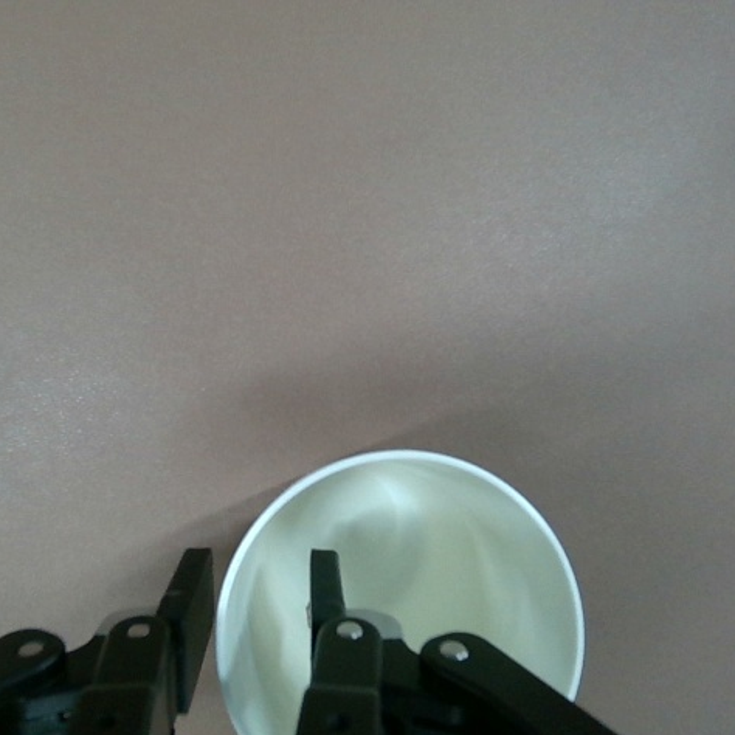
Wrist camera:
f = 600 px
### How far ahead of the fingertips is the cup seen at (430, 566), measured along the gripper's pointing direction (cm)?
2.6 cm or so.

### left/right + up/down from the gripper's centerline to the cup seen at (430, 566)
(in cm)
5.3 cm to the right and 0.1 cm up to line up with the cup seen at (430, 566).

